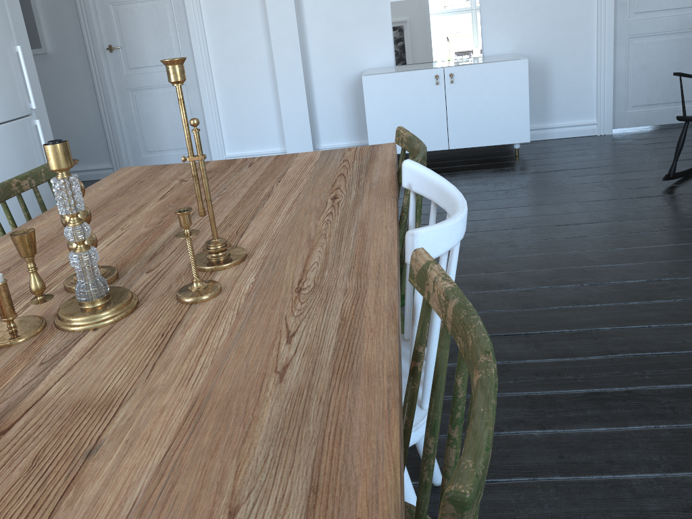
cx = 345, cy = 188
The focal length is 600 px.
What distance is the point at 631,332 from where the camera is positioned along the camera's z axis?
6.82ft

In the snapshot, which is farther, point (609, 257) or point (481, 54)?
point (481, 54)

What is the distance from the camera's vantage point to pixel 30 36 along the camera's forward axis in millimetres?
5054

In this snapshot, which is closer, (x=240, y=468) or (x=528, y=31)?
(x=240, y=468)

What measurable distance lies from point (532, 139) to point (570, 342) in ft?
10.3

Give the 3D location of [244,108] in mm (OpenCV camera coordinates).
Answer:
(-867, -687, 5105)

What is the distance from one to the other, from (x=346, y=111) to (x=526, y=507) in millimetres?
3919

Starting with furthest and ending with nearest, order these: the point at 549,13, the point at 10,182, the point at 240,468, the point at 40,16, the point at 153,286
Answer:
the point at 40,16
the point at 549,13
the point at 10,182
the point at 153,286
the point at 240,468

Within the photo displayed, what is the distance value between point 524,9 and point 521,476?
3.97 metres

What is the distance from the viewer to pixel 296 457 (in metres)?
0.63

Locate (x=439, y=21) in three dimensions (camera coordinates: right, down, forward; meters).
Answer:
(0.75, -1.33, 4.76)

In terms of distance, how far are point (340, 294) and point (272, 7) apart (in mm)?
4036

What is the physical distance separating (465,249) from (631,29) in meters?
2.92

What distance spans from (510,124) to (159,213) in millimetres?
3349

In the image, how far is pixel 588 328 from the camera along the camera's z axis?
2.13m

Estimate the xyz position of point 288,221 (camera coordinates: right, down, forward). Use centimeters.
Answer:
(-13, 8, 140)

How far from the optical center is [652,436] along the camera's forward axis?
5.21 feet

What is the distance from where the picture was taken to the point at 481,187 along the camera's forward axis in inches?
153

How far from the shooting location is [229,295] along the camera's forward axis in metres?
1.05

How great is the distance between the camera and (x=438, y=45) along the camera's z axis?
15.7ft

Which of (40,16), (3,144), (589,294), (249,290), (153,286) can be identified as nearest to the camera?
(249,290)

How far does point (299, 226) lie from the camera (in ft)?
4.47

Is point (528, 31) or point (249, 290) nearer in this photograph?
point (249, 290)
